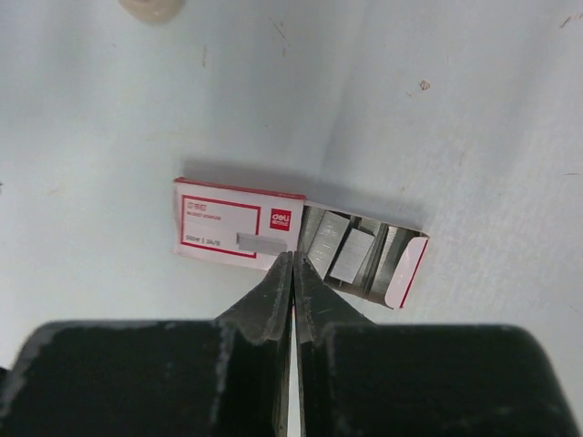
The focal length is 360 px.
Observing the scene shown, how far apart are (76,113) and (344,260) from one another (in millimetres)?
166

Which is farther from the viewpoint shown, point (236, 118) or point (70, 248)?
point (70, 248)

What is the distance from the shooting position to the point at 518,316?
168 mm

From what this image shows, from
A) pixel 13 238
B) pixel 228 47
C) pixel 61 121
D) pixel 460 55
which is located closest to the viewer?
pixel 460 55

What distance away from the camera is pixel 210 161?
18.4cm

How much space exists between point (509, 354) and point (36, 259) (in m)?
0.27

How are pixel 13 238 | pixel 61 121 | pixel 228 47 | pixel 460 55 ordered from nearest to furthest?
pixel 460 55 < pixel 228 47 < pixel 61 121 < pixel 13 238

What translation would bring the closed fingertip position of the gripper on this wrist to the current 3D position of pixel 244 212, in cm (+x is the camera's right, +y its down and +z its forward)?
(-2.4, -2.1, 2.6)

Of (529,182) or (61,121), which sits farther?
(61,121)

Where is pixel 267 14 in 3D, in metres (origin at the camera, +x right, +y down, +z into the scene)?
(-0.013, -0.095, 0.162)

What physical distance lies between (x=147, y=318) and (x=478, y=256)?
0.613ft

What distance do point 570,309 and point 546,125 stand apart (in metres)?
0.09

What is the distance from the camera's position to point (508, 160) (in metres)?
0.15

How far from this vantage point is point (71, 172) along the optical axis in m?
0.20

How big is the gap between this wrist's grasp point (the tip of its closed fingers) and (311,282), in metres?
0.04

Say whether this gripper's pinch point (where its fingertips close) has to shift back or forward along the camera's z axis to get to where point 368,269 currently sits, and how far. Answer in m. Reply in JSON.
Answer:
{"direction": "forward", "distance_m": 0.023}

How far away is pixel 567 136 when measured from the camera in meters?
0.15

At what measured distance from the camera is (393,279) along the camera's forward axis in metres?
0.17

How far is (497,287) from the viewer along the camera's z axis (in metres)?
0.17

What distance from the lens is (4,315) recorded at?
240mm

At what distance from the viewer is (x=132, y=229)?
0.666 feet

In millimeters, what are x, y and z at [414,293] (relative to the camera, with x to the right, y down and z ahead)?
(59, 36, 176)

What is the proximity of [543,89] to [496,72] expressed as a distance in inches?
0.79

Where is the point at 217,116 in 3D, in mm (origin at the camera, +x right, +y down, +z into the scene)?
(-39, -52, 178)

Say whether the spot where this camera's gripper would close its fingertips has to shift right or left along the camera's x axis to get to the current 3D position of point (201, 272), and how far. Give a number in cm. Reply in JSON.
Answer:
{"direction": "left", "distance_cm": 5.1}

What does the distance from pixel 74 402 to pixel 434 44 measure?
0.17 meters

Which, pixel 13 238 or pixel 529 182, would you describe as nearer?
pixel 529 182
